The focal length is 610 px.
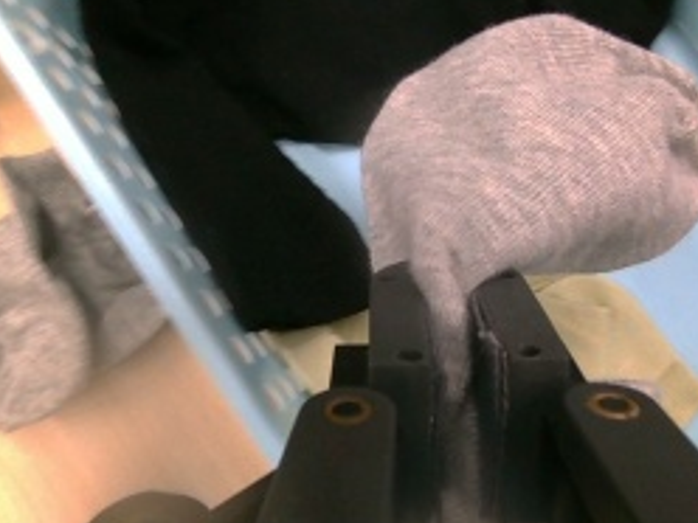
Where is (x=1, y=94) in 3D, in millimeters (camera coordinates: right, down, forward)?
(-134, -65, 246)

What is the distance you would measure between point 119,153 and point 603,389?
5.89 inches

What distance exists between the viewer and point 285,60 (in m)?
0.231

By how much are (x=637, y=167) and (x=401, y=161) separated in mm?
44

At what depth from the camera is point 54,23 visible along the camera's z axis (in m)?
0.201

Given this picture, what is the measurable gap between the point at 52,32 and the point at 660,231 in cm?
18.2

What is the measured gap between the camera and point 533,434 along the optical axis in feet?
0.251

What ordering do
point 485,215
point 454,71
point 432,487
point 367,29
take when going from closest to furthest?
point 432,487 < point 485,215 < point 454,71 < point 367,29

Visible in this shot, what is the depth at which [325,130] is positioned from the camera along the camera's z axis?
23.0 centimetres

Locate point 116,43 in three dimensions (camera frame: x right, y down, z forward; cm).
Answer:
(-7.5, -7.1, 20.5)

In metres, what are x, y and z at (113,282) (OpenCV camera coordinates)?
(-0.083, 0.008, 0.223)

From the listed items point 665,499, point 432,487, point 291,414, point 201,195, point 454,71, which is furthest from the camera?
point 201,195

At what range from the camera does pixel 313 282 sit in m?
0.199

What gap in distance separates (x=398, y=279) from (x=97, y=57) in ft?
0.493

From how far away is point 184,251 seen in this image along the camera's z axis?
0.173m

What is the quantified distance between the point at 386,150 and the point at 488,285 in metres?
0.042

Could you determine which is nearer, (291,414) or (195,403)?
(291,414)

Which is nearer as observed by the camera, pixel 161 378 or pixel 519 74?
pixel 519 74

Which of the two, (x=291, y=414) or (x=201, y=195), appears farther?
(x=201, y=195)

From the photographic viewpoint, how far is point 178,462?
23.1 cm

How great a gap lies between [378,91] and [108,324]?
5.06 inches

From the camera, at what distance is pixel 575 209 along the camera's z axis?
0.338 feet

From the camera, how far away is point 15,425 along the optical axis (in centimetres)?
23.1
